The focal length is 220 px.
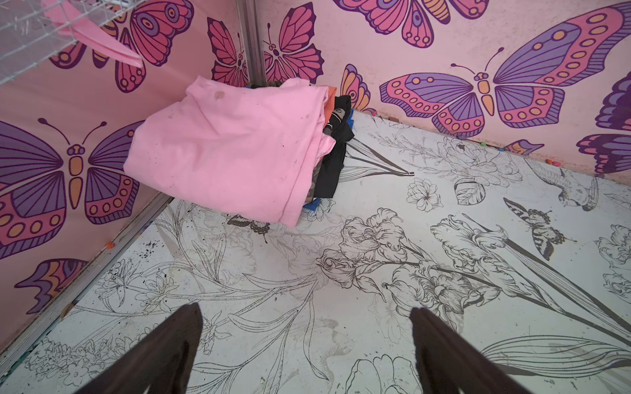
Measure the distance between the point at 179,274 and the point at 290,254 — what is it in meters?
0.14

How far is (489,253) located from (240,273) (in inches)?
13.04

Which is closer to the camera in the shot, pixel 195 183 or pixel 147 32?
pixel 195 183

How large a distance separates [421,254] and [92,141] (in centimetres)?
44.9

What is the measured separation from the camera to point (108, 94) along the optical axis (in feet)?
0.93

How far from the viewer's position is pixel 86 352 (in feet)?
0.74

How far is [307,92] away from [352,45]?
0.22m

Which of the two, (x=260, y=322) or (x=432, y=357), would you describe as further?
(x=260, y=322)

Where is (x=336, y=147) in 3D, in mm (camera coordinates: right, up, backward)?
(50, 69, -356)

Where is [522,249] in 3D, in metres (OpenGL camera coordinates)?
(0.299, -0.072, -0.303)

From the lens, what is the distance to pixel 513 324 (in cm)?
24.9

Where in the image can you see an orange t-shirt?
(329, 99)

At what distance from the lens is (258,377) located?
0.713ft

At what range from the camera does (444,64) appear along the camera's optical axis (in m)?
0.39

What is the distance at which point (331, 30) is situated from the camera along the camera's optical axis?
43.3 centimetres

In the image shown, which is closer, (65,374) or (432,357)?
(432,357)

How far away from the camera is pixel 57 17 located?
12.9cm

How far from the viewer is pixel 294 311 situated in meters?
0.25
